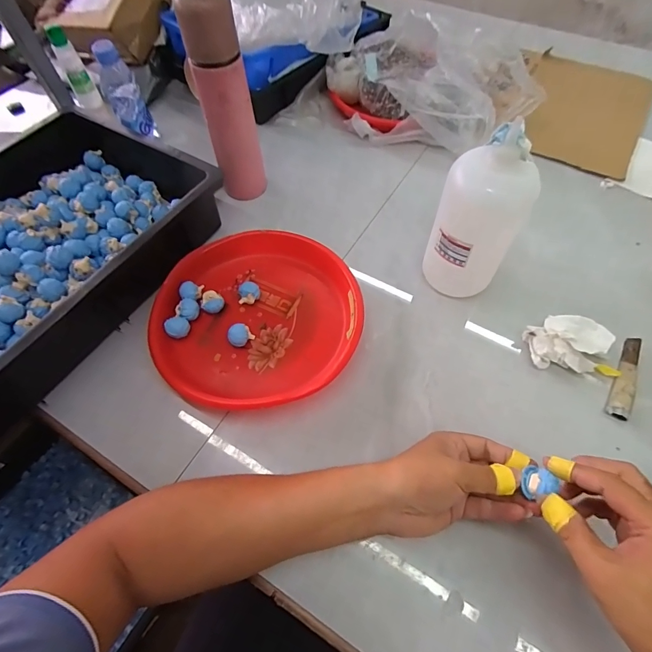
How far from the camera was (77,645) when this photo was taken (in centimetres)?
24.7

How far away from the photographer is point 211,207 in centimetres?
54.1

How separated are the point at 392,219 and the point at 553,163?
11.64 inches

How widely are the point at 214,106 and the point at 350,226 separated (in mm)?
238

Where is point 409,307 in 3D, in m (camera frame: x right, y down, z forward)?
(0.108, -0.024, 0.496)

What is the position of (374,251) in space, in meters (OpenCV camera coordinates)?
(0.070, -0.108, 0.559)

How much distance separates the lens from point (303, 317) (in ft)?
1.631

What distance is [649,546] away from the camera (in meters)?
0.266

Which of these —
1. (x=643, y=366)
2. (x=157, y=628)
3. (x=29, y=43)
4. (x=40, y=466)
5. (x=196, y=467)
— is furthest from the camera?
(x=40, y=466)

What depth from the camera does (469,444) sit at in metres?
0.372

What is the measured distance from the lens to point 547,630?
0.340 m

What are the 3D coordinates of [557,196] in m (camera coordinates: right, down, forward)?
(0.365, -0.205, 0.608)

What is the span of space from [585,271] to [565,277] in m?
0.029

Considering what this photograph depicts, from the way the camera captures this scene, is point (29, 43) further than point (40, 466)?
No

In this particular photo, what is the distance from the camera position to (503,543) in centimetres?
37.0

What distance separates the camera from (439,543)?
1.213 ft

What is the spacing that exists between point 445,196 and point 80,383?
477mm

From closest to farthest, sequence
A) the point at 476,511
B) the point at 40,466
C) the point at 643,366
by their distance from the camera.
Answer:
1. the point at 476,511
2. the point at 643,366
3. the point at 40,466

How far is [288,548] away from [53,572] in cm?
17.8

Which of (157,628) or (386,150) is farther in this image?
(157,628)

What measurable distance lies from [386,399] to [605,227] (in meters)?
0.434

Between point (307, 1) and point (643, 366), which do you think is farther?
point (307, 1)

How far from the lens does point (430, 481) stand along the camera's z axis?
32.4 cm
